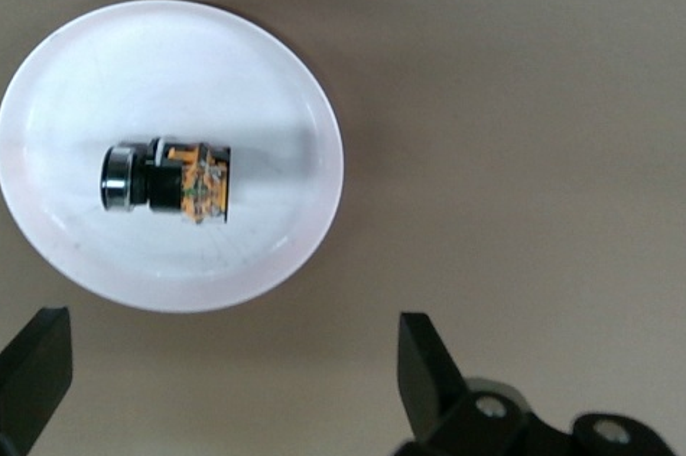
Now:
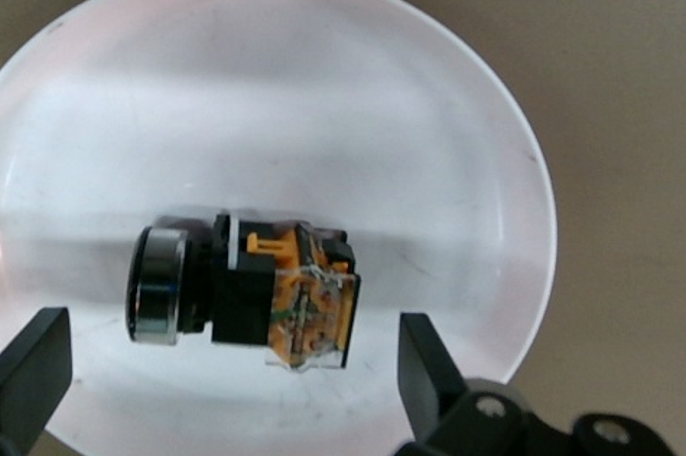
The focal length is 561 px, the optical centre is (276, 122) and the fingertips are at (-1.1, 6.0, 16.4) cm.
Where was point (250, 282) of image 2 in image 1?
[168, 174]
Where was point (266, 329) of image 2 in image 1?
[180, 200]
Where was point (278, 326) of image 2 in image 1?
[186, 198]
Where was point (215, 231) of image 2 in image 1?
[150, 147]
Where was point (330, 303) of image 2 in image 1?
[214, 184]
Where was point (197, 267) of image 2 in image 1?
[139, 167]
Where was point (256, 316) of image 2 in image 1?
[174, 194]
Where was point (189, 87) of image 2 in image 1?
[132, 66]
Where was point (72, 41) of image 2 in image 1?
[63, 43]
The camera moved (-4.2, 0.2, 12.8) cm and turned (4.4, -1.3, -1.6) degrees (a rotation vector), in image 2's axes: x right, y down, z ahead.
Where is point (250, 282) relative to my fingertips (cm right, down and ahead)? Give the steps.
In image 1: (168, 174)
Lens distortion: small
Corrected for the turn = (168, 174) rotated by (-4.4, 1.3, 1.6) degrees = (178, 215)
Disparity in x = 178 − 250 = -72 px
Pixels from centre = 178 − 276 = -98 px
Depth = (focal length × move right − pixels from centre × move ahead) ÷ disparity = (561 × (-4.2) − (-98) × 12.8) ÷ (-72) = (-2356.2 − (-1254.4)) ÷ (-72) = -1101.8 ÷ (-72) = 15.3 cm
Right of the camera = (x − centre x) × depth ÷ focal length = (250 − 276) × 15.3 ÷ 561 = -0.7 cm
Down from the camera = (y − centre y) × depth ÷ focal length = (282 − 122) × 15.3 ÷ 561 = 4.4 cm
Offset = (right, down, depth) − fingertips = (-0.7, 4.4, 15.3) − (-1.1, 6.0, 16.4) = (0.4, -1.6, -1.1) cm
Between the fingers? maybe
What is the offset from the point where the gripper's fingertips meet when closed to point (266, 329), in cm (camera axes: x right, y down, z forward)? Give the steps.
In image 1: (180, 200)
Lens distortion: small
Corrected for the turn = (180, 200) rotated by (-4.4, 1.3, 1.6) degrees = (189, 242)
Disparity in y = 242 − 329 = -87 px
Pixels from centre = 242 − 122 = 120 px
Depth = (focal length × move down − pixels from centre × move ahead) ÷ disparity = (561 × 0.2 − 120 × 12.8) ÷ (-87) = (112.2 − 1536) ÷ (-87) = -1423.8 ÷ (-87) = 16.4 cm
Right of the camera = (x − centre x) × depth ÷ focal length = (266 − 276) × 16.4 ÷ 561 = -0.3 cm
Down from the camera = (y − centre y) × depth ÷ focal length = (329 − 122) × 16.4 ÷ 561 = 6.1 cm
Offset = (right, down, depth) − fingertips = (-0.3, 6.1, 16.4) − (-1.1, 6.0, 16.4) = (0.8, 0.1, 0.0) cm
Between the fingers? yes
